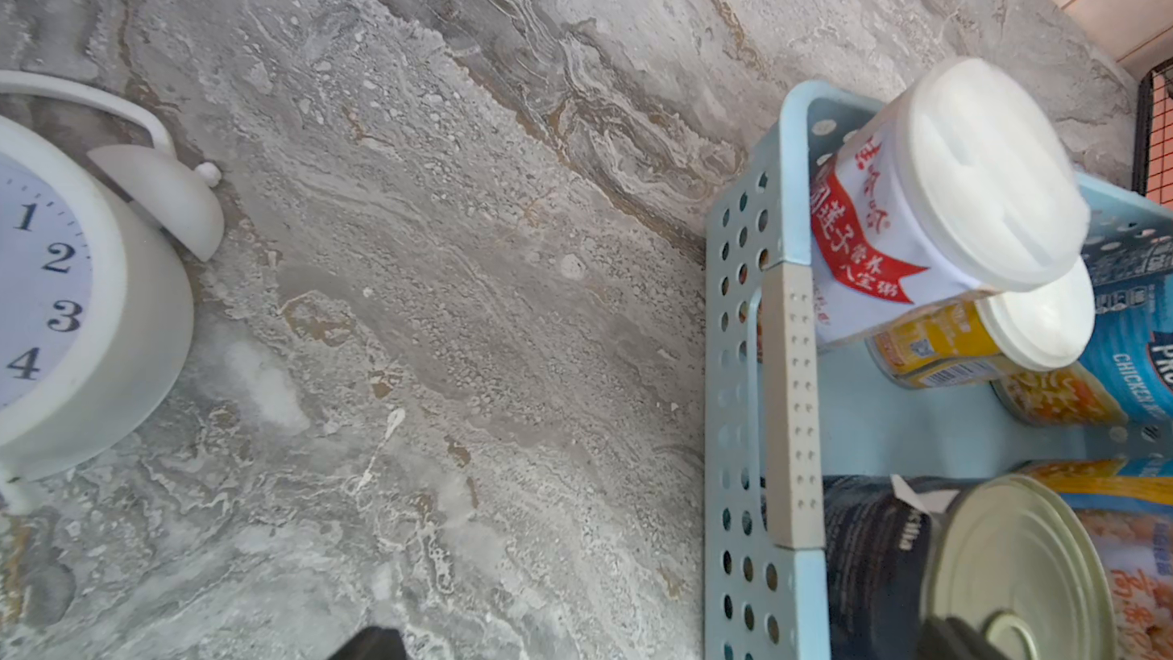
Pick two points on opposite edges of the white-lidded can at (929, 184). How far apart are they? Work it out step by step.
Physical span ≈ 5.5 cm
Edges: (904, 92), (961, 299)
Span in the image = √((961 - 904)² + (299 - 92)²) = 215 px
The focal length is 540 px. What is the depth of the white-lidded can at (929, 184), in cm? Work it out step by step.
Depth = focal length · physical span / span in the image = 540 · 5.5 / 215 = 13.8 cm
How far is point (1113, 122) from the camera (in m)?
0.433
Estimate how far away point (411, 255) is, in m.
0.200
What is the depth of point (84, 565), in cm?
15.0
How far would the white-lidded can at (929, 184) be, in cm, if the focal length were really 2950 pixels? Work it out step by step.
Depth = focal length · physical span / span in the image = 2950 · 5.5 / 215 = 75.5 cm
